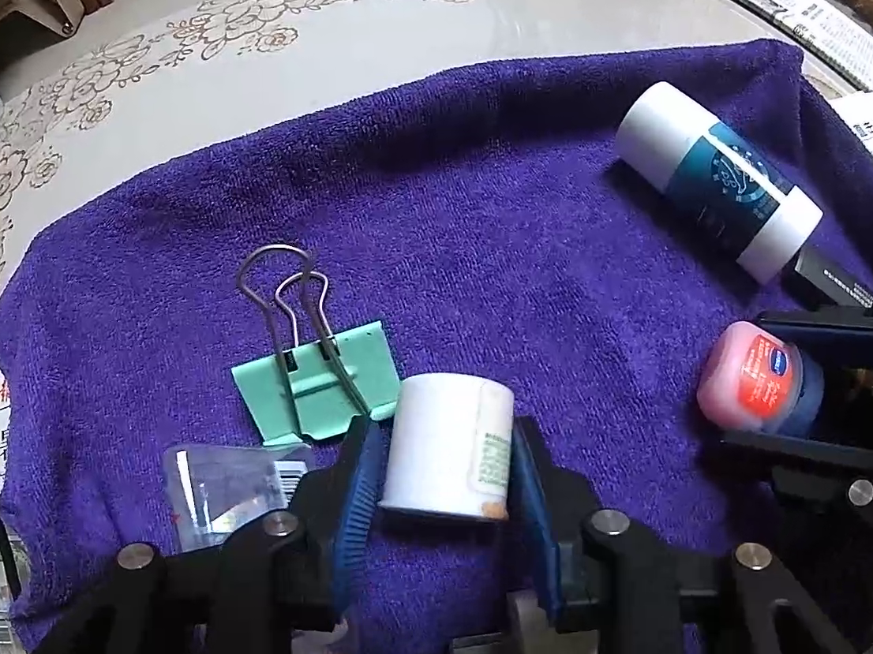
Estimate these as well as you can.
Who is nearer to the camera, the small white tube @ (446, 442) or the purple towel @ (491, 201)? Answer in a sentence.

For the small white tube @ (446, 442) versus the purple towel @ (491, 201), closer to the camera is the small white tube.

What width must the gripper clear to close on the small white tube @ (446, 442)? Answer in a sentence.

The small white tube @ (446, 442) is approximately 2.6 cm in width.

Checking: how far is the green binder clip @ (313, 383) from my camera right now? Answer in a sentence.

The depth of the green binder clip @ (313, 383) is 11.9 cm.

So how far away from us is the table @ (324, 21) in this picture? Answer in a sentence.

Measured from the camera, the table @ (324, 21) is 23.7 cm away.

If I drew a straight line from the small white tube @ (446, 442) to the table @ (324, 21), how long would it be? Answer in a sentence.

The estimated distance from the table @ (324, 21) to the small white tube @ (446, 442) is 24.6 cm.

